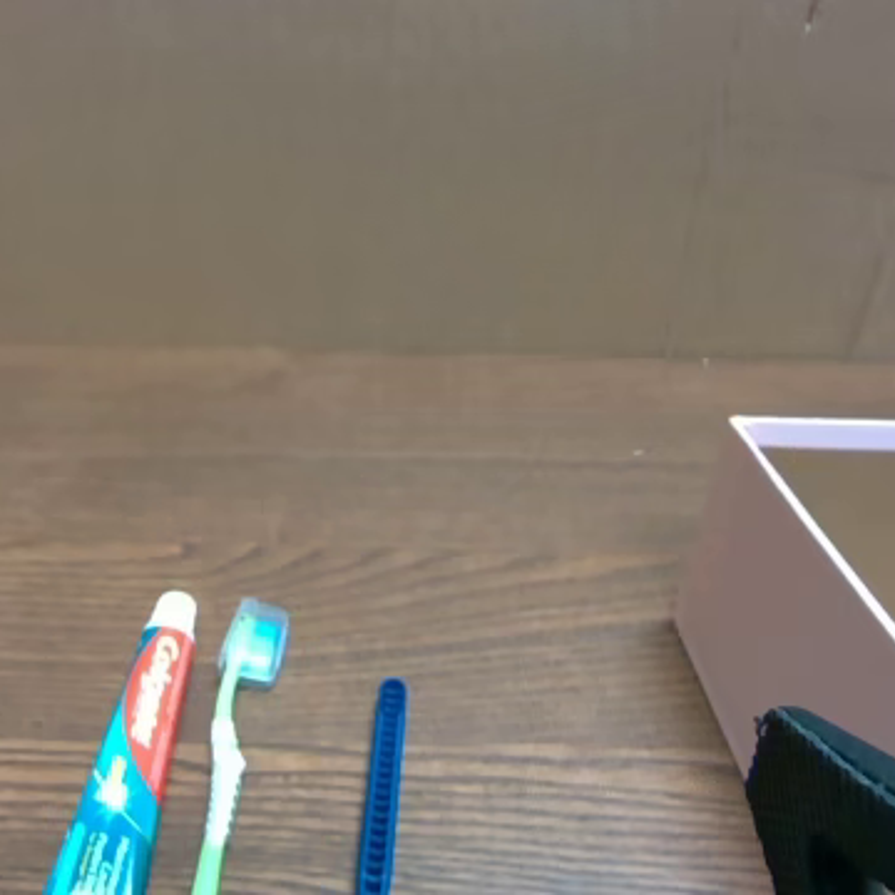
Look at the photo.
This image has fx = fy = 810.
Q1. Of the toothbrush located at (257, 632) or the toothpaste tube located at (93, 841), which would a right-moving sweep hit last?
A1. the toothbrush

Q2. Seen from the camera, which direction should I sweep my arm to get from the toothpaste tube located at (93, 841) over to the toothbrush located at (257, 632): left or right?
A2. right

